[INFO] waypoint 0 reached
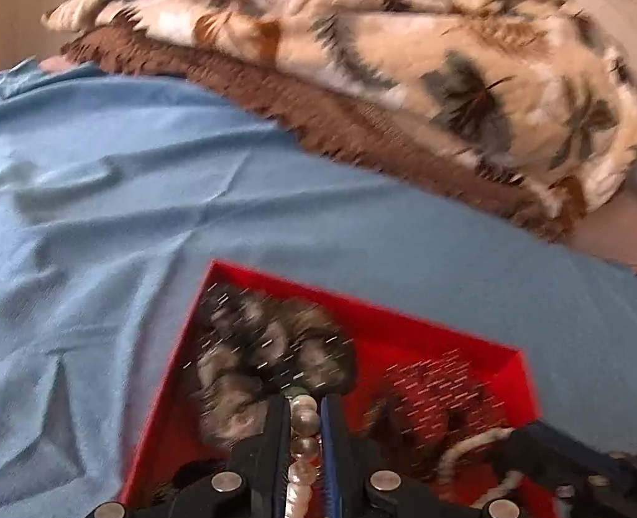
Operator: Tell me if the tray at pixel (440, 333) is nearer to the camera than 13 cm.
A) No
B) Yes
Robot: A
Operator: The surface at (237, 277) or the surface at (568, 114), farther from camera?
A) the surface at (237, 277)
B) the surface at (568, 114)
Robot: B
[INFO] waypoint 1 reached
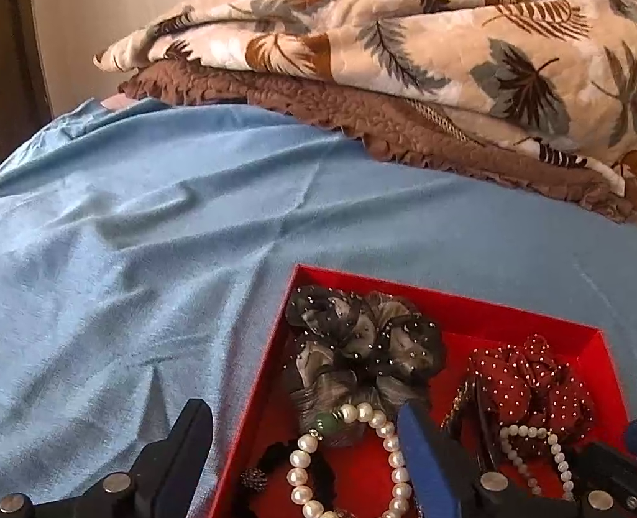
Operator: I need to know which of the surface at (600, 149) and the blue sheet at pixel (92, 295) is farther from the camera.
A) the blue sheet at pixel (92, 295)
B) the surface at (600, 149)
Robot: B
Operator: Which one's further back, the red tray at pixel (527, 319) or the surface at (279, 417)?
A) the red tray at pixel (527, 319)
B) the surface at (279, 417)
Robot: A
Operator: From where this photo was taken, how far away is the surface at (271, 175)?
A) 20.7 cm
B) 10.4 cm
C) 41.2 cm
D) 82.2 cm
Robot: C
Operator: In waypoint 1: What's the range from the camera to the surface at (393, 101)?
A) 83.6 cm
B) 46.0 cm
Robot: B
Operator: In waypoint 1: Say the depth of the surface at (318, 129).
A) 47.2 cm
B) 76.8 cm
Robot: A
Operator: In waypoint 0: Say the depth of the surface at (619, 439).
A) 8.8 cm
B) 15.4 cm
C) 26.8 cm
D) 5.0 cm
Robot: C
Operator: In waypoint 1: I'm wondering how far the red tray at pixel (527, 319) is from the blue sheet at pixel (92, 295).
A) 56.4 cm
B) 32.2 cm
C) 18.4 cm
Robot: B
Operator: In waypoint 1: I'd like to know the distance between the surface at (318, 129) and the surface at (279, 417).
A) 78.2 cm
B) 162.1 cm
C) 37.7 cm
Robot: C
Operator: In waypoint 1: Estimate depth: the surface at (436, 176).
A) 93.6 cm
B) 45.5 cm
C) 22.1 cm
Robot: B
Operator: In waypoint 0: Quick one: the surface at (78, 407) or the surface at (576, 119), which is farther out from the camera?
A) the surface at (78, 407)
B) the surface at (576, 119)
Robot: B
